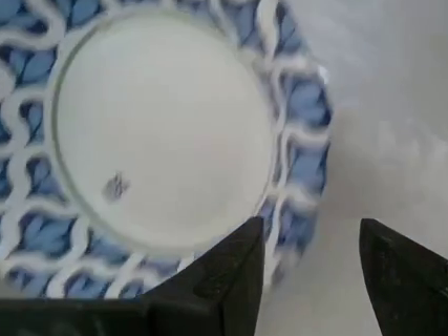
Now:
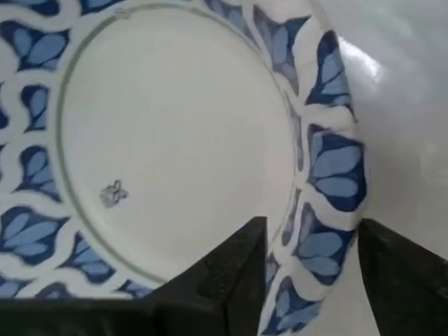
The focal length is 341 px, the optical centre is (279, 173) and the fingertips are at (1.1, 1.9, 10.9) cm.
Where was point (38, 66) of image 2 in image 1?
[32, 83]
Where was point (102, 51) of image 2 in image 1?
[89, 63]
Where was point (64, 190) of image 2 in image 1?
[69, 191]
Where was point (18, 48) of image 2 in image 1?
[13, 68]
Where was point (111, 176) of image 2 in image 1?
[112, 171]
